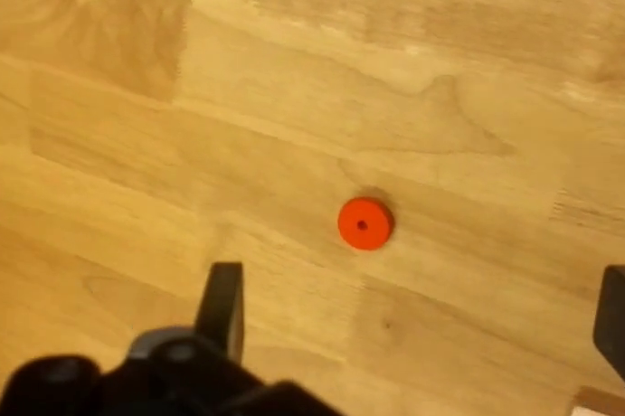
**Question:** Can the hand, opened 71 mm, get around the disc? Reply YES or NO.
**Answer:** YES

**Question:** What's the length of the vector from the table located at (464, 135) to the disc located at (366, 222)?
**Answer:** approximately 85 mm

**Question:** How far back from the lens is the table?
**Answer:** approximately 411 mm

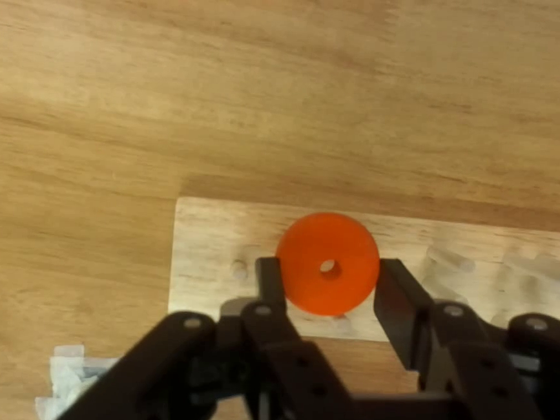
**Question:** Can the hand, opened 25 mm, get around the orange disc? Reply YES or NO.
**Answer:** NO

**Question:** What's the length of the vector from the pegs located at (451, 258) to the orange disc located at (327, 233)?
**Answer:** approximately 62 mm

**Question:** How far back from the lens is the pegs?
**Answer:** approximately 191 mm

